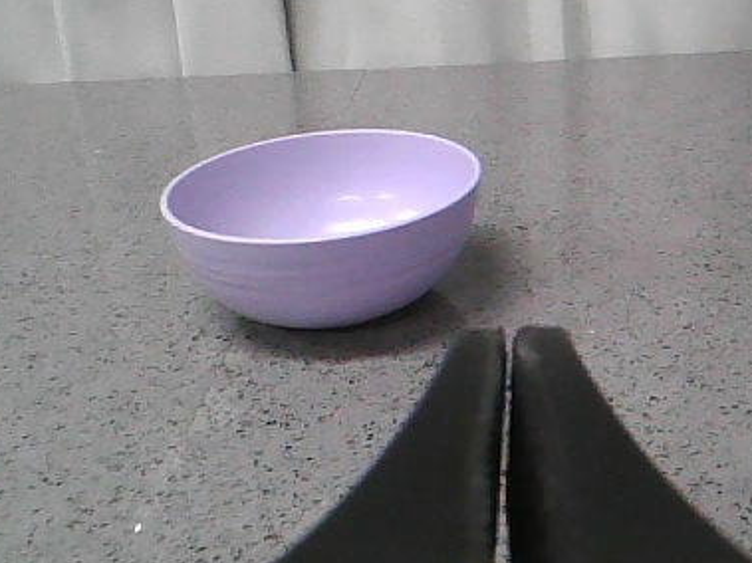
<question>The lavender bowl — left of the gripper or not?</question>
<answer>Yes.</answer>
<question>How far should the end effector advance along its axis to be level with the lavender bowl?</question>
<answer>Approximately 33.3 centimetres.</answer>
